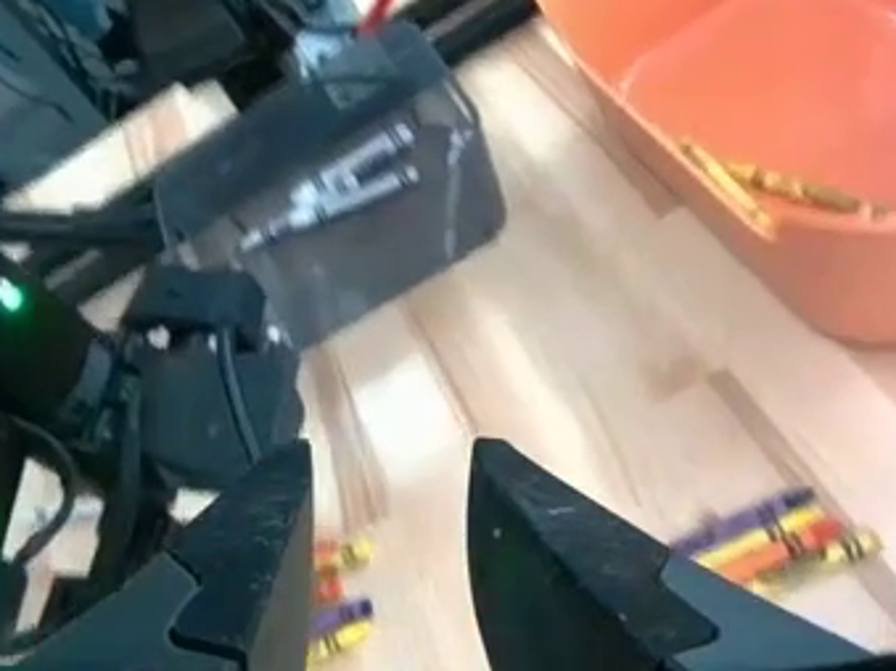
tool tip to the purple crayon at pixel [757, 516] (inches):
12.4
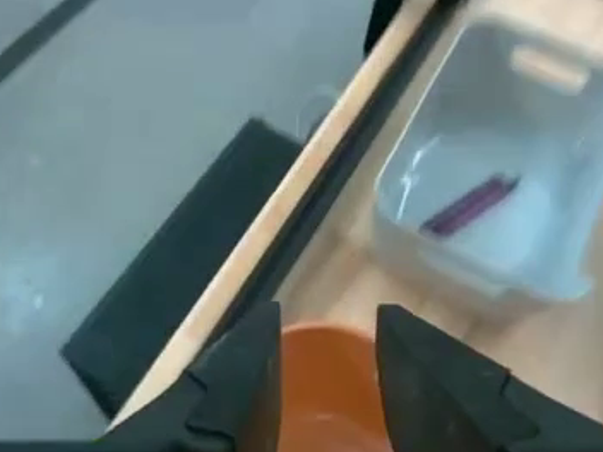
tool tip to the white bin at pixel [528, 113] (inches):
16.1
